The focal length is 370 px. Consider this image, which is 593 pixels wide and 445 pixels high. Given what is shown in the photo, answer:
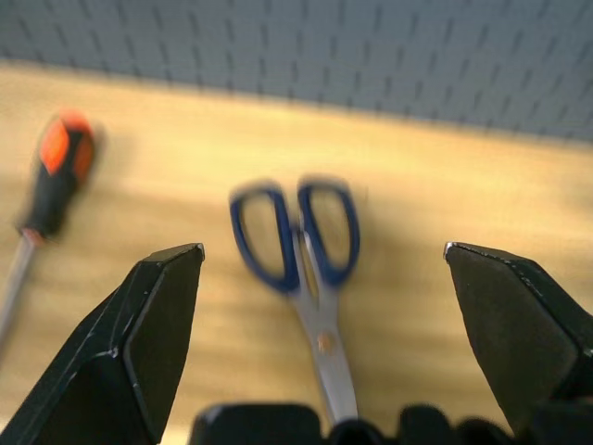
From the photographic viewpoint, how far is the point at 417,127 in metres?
0.31

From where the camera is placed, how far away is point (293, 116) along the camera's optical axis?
301 millimetres

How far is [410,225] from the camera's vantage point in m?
0.26

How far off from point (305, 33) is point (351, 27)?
32 mm

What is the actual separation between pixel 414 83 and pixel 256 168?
13.6cm

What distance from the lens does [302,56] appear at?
26.3 cm

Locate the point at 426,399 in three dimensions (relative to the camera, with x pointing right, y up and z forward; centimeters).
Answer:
(7.2, -9.6, 19.9)

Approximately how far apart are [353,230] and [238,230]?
0.246ft

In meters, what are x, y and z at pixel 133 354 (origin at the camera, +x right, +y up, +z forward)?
(-0.029, -0.023, 0.064)

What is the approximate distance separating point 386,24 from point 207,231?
18.1 centimetres

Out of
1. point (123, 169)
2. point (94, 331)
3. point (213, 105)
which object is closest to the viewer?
point (94, 331)

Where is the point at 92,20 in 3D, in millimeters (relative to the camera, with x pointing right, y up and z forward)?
(-143, 144, 253)

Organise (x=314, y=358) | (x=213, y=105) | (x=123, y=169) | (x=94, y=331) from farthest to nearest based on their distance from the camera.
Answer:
(x=213, y=105), (x=123, y=169), (x=314, y=358), (x=94, y=331)

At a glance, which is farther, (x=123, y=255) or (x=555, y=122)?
(x=555, y=122)

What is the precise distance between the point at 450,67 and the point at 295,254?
177mm

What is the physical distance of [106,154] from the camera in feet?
0.84

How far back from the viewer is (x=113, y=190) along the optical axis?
0.24 metres

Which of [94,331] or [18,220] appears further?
[18,220]

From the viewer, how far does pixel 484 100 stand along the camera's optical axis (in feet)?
0.93

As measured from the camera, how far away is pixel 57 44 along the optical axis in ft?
0.88

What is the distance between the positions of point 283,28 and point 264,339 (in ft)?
0.67

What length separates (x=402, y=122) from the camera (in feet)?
1.01
